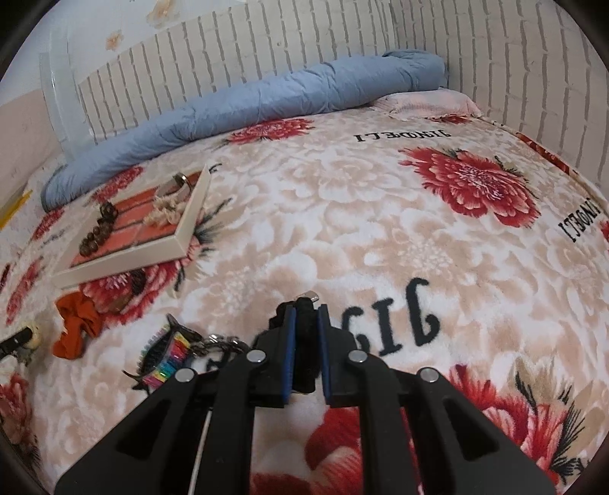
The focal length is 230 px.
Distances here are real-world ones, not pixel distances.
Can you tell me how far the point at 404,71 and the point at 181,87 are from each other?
1040mm

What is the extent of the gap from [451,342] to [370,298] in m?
0.080

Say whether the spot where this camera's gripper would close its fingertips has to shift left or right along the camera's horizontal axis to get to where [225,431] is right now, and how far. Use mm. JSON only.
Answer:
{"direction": "left", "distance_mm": 20}

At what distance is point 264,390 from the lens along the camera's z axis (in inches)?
2.44

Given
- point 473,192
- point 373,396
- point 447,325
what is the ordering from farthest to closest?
1. point 473,192
2. point 447,325
3. point 373,396

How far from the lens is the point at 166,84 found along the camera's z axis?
0.823 meters

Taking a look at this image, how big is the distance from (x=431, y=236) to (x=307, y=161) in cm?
26.4

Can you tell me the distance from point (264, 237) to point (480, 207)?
30.2cm

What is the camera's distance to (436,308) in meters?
0.171

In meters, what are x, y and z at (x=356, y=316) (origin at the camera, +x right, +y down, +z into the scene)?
(0.042, 0.054, 0.182)

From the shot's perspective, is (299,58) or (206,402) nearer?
(206,402)

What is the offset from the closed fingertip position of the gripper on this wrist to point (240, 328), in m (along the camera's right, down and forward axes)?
(-0.057, 0.032, 0.061)

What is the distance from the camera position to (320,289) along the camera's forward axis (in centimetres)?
20.6

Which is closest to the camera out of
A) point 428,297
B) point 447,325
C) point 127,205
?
point 447,325

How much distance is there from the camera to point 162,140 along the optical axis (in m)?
0.675

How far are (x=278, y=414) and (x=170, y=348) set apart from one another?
10.2 centimetres

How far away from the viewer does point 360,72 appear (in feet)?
2.077

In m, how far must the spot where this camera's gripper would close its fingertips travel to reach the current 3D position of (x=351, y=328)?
0.062

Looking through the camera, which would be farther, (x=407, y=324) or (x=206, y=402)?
(x=407, y=324)

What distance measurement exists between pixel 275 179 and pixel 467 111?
2.653 ft

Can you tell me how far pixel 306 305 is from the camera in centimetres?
12.3

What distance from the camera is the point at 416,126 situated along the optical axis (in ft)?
1.773

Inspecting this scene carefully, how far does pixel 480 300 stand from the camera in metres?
0.165

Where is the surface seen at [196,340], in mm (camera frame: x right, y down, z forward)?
(-93, 78, 176)

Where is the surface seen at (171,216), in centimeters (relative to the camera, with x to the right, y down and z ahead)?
(-20.5, -5.2, 31.5)

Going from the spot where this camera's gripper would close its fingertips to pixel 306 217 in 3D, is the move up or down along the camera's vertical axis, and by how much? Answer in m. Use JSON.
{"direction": "up", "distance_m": 0.075}

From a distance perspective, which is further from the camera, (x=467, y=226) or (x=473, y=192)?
(x=473, y=192)
